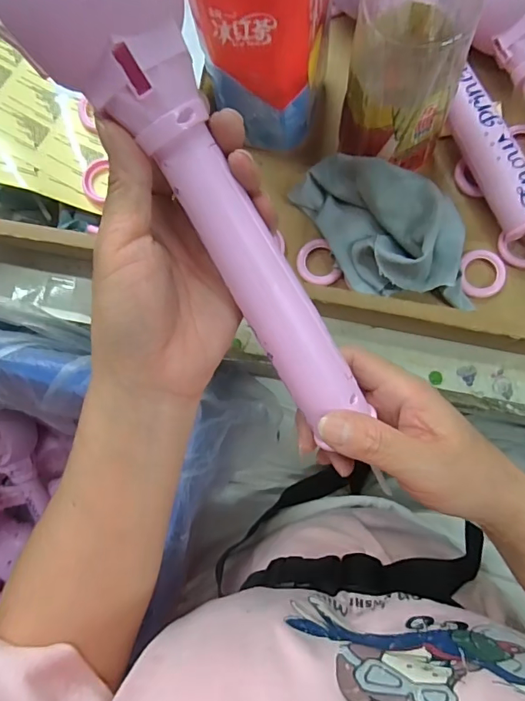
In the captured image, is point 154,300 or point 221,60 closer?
point 154,300

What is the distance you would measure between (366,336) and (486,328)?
0.092 m

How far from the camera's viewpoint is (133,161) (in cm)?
19.8

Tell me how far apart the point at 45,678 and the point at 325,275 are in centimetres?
30.7

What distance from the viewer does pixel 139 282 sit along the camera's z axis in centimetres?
20.0

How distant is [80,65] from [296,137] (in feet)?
0.723

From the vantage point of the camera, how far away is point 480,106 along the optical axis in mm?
336

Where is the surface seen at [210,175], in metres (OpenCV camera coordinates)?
(-0.023, -0.076, 0.203)

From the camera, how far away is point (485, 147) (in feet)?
1.100

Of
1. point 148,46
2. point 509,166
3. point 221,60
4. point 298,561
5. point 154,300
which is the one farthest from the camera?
point 298,561

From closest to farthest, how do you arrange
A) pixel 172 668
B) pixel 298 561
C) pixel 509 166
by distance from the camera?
pixel 172 668
pixel 509 166
pixel 298 561

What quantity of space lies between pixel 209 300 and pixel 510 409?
10.16 inches

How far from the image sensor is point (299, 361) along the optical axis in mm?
239

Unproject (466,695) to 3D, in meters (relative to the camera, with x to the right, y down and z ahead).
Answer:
(0.088, 0.149, 0.201)

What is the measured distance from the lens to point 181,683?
0.216 meters

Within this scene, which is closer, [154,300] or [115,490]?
[154,300]

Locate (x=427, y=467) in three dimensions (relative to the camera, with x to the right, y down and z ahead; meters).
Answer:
(0.081, 0.057, 0.228)

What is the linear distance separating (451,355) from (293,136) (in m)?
0.210

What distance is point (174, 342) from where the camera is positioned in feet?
0.727

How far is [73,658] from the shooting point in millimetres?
250

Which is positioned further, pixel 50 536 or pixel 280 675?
pixel 50 536

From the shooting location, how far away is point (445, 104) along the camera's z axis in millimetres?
300

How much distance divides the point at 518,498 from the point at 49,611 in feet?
0.844
